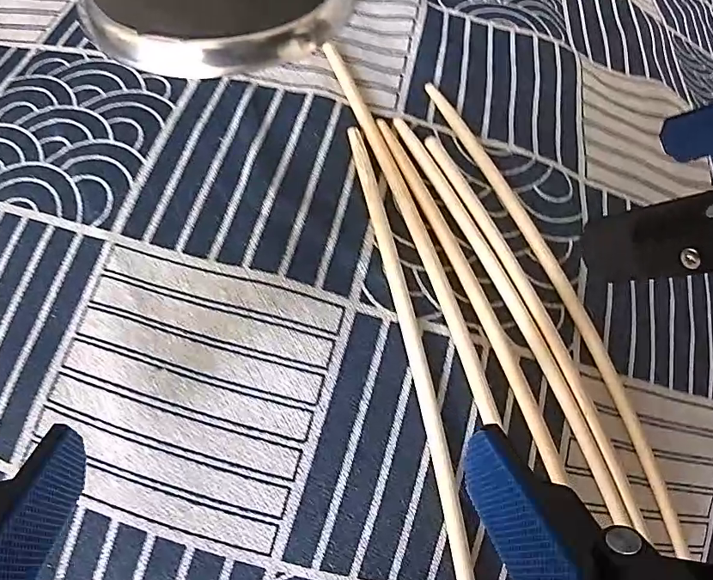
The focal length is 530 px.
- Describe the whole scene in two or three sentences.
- A patchwork-style cloth in navy and off-white, with stripes and wave-like arcs, covers the surface. A loose bunch of pale wooden sticks lies on it, and a round object with a shiny metal rim and a dark centre is partly visible at the top. Black and blue gripper parts reach in from the lower corners and the right edge.
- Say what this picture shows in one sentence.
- Several thin wooden sticks lie on a patterned cloth, with part of a round, metal-rimmed object at the top and gripper parts at the edges.
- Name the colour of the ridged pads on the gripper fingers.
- Blue
- Distance of the chopsticks near (471, 278) from the lens?
- Approx. 16.1 centimeters
- Calculate the distance from point (356, 474) to the chopsticks near (471, 278).
- Approx. 6.8 centimeters
